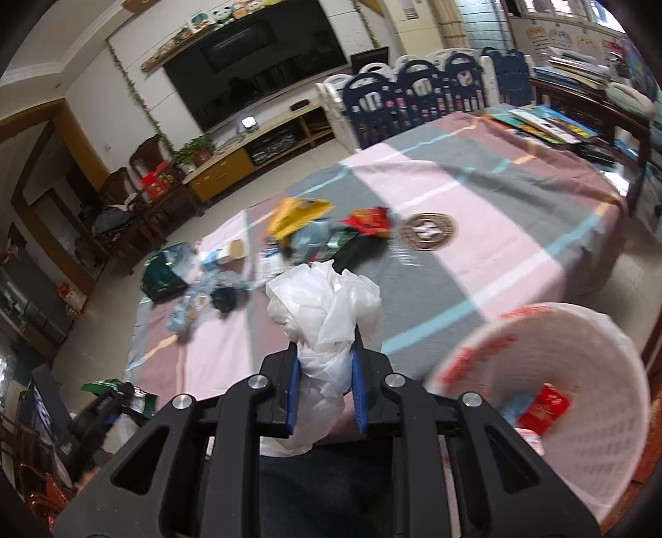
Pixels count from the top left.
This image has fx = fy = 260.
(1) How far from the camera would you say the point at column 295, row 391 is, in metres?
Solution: ~0.079 metres.
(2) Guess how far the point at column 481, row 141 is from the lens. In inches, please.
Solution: ~17.5 inches.
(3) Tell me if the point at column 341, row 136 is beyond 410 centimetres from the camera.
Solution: Nope.
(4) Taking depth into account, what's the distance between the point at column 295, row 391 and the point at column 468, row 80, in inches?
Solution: ~79.6 inches.
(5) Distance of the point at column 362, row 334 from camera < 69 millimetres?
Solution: Nope.
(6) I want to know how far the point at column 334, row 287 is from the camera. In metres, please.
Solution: ~0.116 metres.
